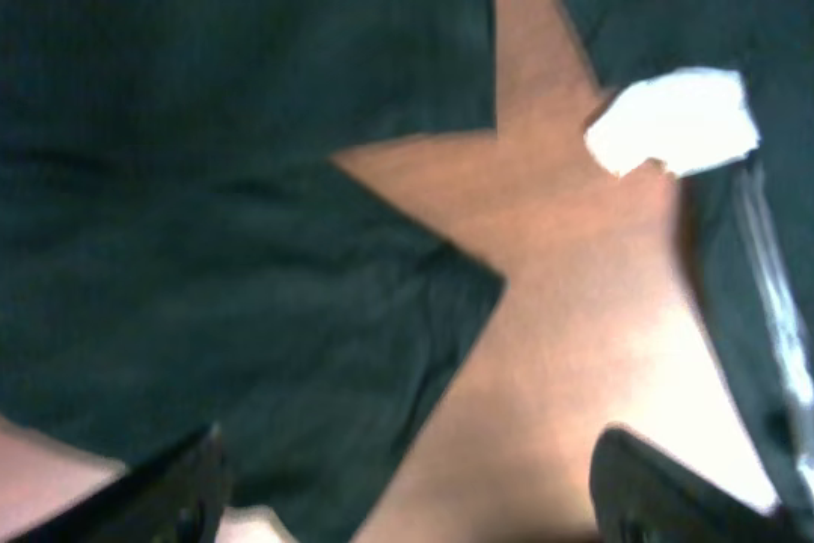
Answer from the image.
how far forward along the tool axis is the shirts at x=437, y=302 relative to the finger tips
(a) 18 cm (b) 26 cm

(b) 26 cm

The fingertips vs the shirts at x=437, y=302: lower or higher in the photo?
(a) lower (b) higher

(a) lower

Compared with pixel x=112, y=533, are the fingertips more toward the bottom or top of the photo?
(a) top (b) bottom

(a) top

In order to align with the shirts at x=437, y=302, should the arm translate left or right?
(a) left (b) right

(b) right

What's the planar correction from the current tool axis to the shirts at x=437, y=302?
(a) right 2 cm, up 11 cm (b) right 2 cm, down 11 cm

(b) right 2 cm, down 11 cm

